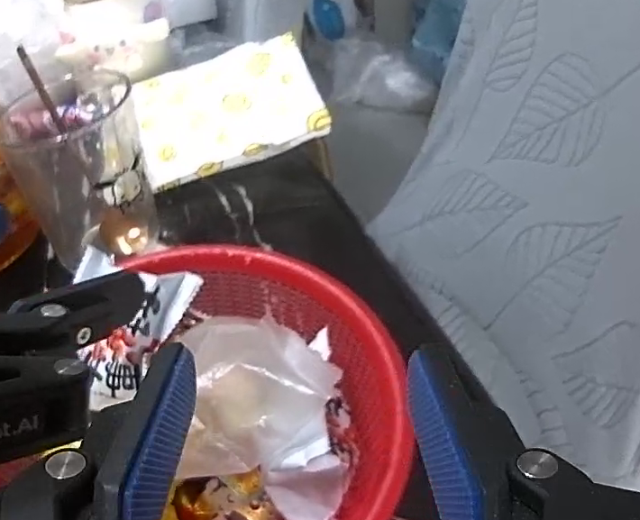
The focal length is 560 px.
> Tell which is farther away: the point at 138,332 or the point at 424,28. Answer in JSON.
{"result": "point at 424,28"}
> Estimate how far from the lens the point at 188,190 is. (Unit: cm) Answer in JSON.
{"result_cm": 39.2}
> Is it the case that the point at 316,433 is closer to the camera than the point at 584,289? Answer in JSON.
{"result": true}
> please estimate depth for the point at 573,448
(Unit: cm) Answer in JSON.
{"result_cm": 43.2}
